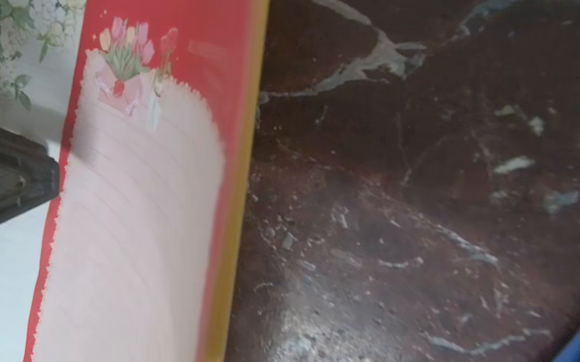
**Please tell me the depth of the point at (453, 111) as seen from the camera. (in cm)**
16.8 cm.

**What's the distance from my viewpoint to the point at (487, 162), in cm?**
16.9 cm.

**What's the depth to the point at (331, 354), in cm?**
18.5 cm.

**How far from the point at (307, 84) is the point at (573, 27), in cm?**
8.3 cm.

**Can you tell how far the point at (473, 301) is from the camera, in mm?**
176 mm.

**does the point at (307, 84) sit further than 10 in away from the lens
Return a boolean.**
False

